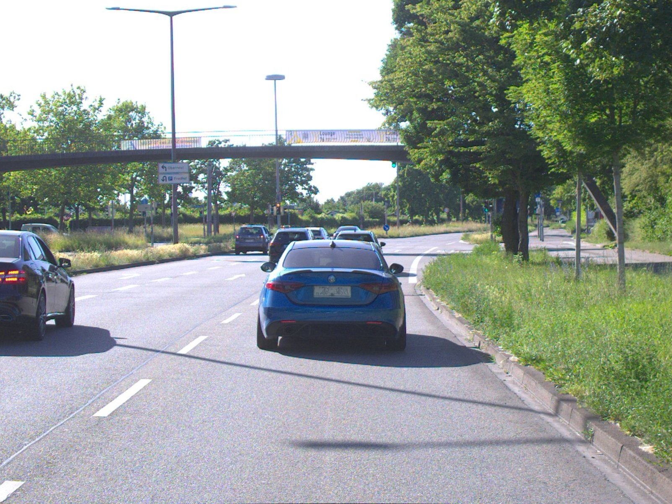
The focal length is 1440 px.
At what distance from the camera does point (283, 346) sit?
17747 millimetres

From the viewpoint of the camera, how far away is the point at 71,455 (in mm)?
9912

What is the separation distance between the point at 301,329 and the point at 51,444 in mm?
6902

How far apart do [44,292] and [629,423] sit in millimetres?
10097

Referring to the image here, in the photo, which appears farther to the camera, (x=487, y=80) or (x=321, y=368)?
(x=487, y=80)

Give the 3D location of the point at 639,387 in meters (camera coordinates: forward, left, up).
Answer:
(11.21, -2.36, -1.04)

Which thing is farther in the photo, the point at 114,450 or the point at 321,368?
the point at 321,368

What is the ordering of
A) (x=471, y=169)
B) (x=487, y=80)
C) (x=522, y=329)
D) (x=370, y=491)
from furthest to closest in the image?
(x=471, y=169) → (x=487, y=80) → (x=522, y=329) → (x=370, y=491)

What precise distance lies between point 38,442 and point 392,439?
2.59 metres

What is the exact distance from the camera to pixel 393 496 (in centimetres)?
845

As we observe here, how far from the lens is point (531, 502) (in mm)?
8329

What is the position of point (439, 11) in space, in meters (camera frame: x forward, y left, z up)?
(44.13, -3.19, 7.33)

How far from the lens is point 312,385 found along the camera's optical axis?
568 inches

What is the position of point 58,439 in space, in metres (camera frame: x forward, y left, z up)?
(10.59, 2.05, -1.37)

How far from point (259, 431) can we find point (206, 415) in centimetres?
98

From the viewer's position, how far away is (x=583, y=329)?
1735cm

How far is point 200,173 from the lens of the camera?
229ft

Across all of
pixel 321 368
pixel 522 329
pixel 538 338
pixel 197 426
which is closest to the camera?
pixel 197 426

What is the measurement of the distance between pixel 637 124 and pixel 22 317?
40.2ft

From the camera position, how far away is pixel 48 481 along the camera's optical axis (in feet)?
28.8

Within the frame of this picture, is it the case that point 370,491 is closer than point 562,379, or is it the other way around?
point 370,491

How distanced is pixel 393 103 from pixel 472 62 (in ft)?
12.3

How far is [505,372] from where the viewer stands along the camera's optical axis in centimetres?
1589
